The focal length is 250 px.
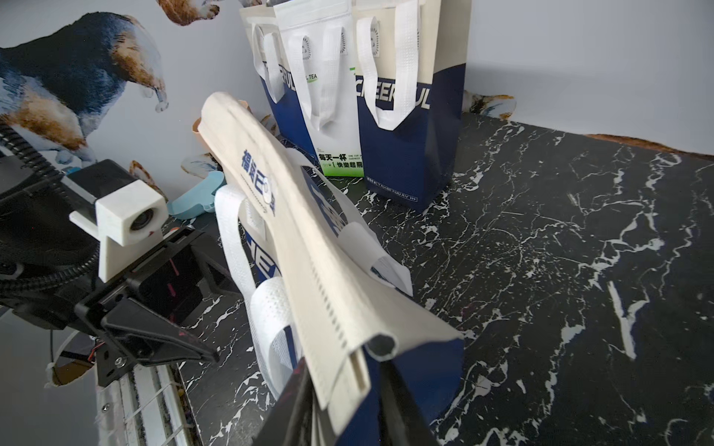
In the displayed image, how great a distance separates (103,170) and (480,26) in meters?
0.617

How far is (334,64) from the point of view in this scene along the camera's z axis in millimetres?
357

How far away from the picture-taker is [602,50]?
1.259 feet

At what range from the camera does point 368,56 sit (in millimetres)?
296

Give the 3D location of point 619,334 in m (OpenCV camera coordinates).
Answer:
(0.276, 0.102, 0.252)

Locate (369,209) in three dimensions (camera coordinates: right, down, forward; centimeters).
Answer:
(4.0, -2.7, 44.5)

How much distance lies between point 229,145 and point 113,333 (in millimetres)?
153

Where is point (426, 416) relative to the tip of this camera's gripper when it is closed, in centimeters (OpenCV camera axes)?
(3.7, 3.2, 2.1)

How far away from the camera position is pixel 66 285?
21.9 centimetres

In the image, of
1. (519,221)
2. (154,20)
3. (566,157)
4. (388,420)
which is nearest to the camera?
(388,420)

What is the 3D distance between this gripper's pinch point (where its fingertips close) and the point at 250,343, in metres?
0.297

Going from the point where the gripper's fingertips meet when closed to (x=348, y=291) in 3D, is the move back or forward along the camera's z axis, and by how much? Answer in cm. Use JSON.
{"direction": "back", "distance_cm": 2.5}

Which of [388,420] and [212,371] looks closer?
[388,420]

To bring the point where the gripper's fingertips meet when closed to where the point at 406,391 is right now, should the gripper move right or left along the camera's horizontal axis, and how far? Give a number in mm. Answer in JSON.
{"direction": "right", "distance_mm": 17}

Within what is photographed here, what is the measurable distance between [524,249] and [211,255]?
373 mm

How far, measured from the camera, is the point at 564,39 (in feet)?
1.336

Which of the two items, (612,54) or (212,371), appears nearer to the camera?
(212,371)

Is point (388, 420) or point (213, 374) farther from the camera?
point (213, 374)

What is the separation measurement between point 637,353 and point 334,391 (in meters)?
0.342

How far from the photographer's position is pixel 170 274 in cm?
21.1

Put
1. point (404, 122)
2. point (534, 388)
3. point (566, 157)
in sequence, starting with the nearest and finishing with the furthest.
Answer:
point (534, 388) → point (404, 122) → point (566, 157)

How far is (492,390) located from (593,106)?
477 millimetres

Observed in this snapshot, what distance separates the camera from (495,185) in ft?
1.350

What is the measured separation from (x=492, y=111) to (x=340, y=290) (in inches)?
24.93

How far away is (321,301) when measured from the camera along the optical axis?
7.4 centimetres

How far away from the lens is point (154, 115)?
1.875 ft

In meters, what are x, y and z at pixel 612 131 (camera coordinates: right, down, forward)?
(0.455, -0.152, 0.426)
